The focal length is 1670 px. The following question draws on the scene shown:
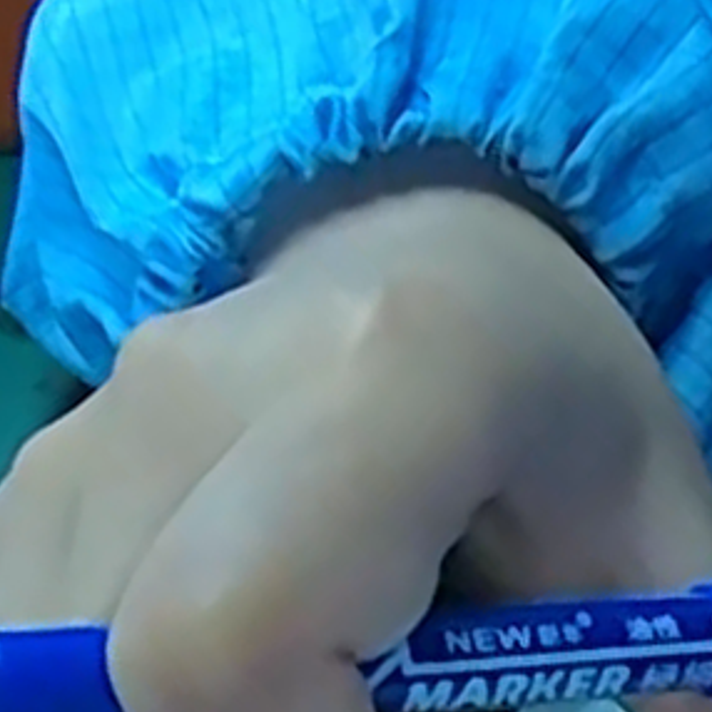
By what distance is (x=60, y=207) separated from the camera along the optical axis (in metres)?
0.277

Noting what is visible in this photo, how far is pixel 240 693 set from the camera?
0.421 ft

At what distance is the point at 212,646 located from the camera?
12.9cm

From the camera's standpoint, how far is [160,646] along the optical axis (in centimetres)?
13.0

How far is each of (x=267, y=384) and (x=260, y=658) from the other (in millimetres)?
34

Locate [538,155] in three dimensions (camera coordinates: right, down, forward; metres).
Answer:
(0.025, -0.027, 0.222)

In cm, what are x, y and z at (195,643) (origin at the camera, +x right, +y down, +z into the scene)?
(-1.2, 2.2, 12.9)

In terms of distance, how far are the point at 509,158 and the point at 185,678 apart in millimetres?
113

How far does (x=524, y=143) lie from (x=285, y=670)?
0.110 meters

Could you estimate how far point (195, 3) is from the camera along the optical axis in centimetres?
27.9

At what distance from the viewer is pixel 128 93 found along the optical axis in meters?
0.271

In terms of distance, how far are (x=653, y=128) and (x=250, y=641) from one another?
12.0 centimetres

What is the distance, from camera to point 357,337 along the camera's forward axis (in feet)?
0.510

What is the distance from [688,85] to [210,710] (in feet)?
0.428

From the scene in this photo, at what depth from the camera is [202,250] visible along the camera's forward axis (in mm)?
239

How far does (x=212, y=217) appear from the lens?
0.237 metres

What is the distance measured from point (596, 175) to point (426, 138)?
0.024m

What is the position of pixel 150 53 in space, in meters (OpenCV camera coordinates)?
(-0.034, -0.050, 0.275)
